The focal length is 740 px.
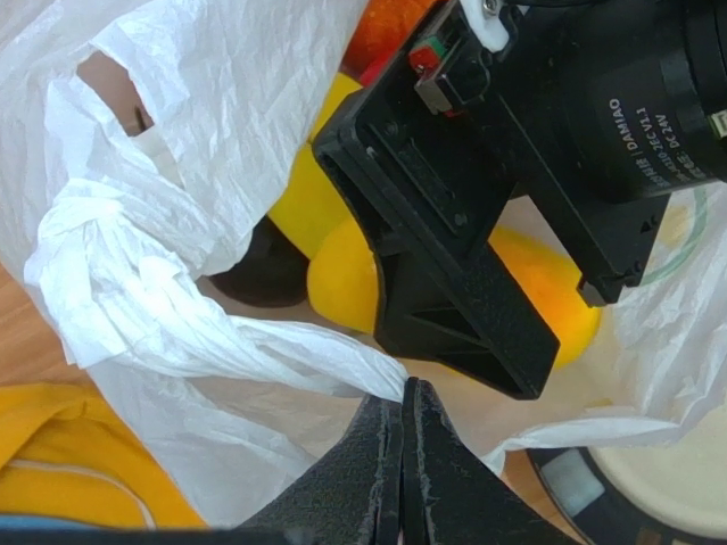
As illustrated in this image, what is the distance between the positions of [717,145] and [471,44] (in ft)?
0.210

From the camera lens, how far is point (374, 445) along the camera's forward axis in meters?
0.107

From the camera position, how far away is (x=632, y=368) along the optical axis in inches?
10.47

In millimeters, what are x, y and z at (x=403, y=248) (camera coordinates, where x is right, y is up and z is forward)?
(11, 6, 204)

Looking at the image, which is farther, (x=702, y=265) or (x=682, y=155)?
(x=702, y=265)

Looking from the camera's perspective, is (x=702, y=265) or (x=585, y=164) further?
(x=702, y=265)

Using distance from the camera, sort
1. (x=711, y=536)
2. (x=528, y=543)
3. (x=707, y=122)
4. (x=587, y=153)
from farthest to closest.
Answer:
(x=711, y=536)
(x=587, y=153)
(x=707, y=122)
(x=528, y=543)

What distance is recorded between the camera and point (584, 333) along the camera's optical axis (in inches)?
10.98

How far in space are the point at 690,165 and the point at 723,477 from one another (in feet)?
0.810

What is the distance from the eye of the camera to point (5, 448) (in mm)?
355

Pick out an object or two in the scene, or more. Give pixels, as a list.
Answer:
- thin white crinkly plastic bag [165, 44]

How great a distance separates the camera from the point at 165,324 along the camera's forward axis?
4.94 inches

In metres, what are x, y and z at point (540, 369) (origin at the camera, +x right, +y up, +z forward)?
(0.054, -0.029, 0.221)

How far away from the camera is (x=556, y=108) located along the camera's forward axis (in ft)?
0.635

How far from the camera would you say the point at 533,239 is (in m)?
0.274

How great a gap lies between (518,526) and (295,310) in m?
0.320

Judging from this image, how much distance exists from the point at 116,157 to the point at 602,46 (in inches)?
4.68

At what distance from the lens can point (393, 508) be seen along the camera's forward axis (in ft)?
0.292
